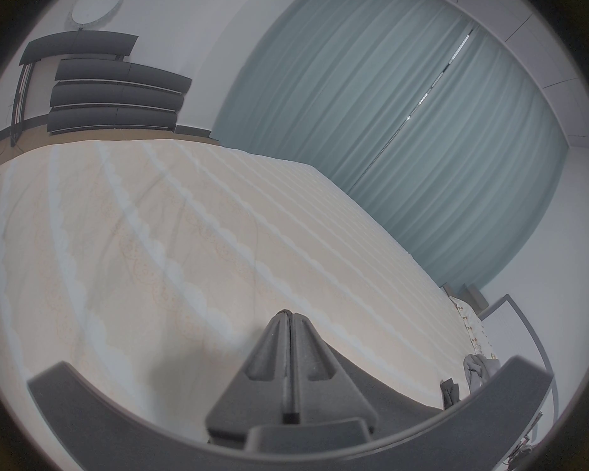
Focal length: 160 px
From where the camera is, is the surface at 223,356 the more distant one compared to the surface at 403,315?
a) Yes
b) No
b

How much distance lies between the surface at 341,108 and the surface at 360,296, point to point?
a) 56.5 inches
b) 233.5 inches
c) 114.9 inches
d) 474.6 inches
a

the depth at the surface at 360,296?
a) 10.0 inches
b) 1.7 inches
c) 3.0 inches
d) 5.5 inches
a

Can you estimate how far the surface at 403,315 is from the surface at 336,193?
a) 171.6 inches
b) 25.6 inches
c) 48.2 inches
d) 91.0 inches
b

Which sits further from the lens, the surface at 336,193 or the surface at 259,146?
a) the surface at 336,193
b) the surface at 259,146
b

Is the camera more than 30 inches away from the surface at 341,108?
a) Yes
b) No
a

Depth of the surface at 169,116 from the viewer?
a) 82.9 inches
b) 45.0 inches
c) 24.4 inches
d) 152.9 inches
b

